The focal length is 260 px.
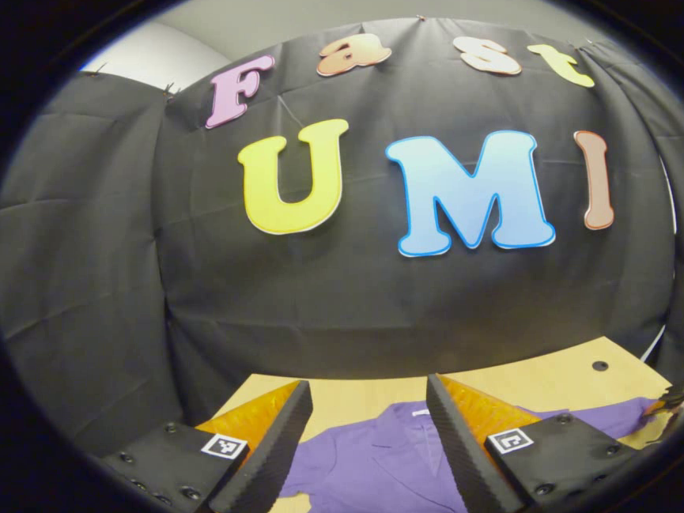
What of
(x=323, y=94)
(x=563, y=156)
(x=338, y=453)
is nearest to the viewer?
(x=338, y=453)

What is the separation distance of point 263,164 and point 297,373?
667 millimetres

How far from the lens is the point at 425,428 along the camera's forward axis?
34.6cm

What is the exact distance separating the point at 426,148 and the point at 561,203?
1.238ft

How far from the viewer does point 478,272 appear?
19.91 inches

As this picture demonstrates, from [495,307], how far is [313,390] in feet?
1.68

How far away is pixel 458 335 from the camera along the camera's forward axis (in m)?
0.54

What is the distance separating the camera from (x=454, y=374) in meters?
0.53

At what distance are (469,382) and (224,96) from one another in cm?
128.8

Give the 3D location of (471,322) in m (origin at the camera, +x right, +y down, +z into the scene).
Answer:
(0.305, 0.178, 0.523)

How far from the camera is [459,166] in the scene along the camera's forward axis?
0.49 metres

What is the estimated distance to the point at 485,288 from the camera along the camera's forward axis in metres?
0.51

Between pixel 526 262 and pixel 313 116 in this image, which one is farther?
pixel 313 116

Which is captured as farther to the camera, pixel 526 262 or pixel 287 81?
pixel 287 81

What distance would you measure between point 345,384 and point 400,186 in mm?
570

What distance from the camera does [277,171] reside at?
0.63 metres

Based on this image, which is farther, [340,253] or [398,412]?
[340,253]

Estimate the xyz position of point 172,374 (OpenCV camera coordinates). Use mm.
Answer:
(-732, 542, 776)

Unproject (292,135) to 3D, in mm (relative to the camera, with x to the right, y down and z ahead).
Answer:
(-141, -377, 614)

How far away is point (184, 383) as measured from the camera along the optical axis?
815mm

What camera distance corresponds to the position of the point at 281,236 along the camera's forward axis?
0.62 meters

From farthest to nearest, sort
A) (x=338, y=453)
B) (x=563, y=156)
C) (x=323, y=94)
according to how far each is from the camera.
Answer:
1. (x=323, y=94)
2. (x=563, y=156)
3. (x=338, y=453)

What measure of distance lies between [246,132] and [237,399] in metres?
0.87
